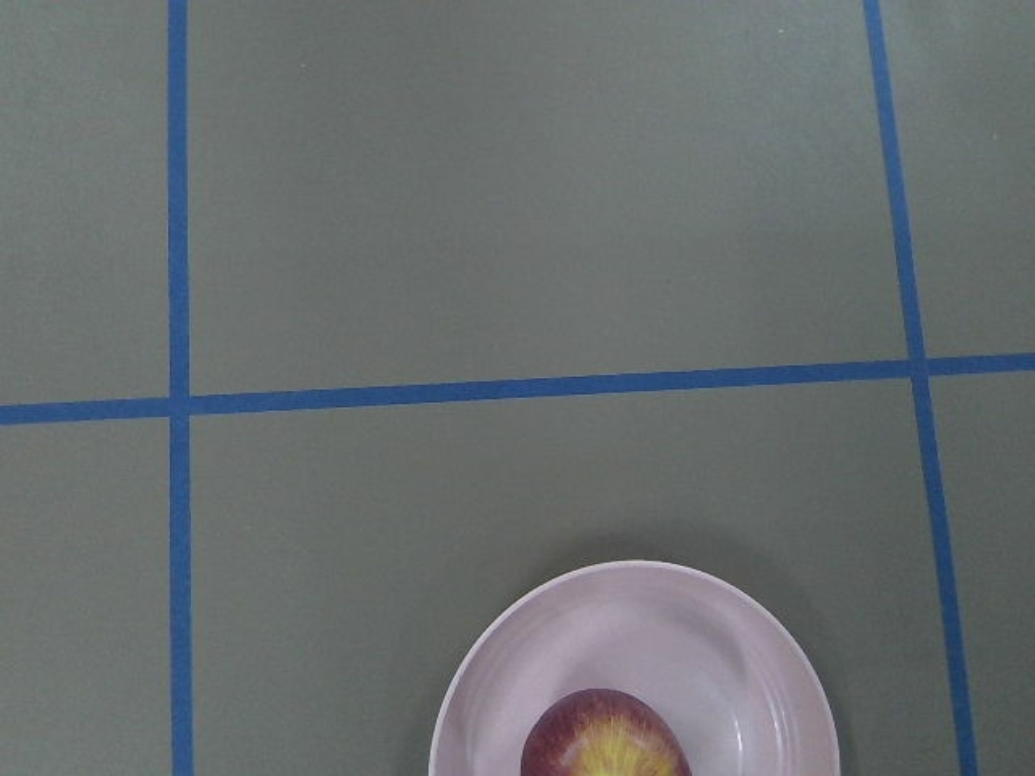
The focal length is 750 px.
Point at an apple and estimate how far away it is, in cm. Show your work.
Position in the image: (599, 731)
Edges: (531, 732), (671, 732)
Span in the image = 671 − 531 = 140 px
Physical span ≈ 6.3 cm
Distance = focal length × physical span ÷ span in the image = 750 × 6.3 ÷ 140 = 33.8 cm
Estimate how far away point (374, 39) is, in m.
0.427
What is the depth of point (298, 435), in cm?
39.7
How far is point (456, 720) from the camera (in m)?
0.370
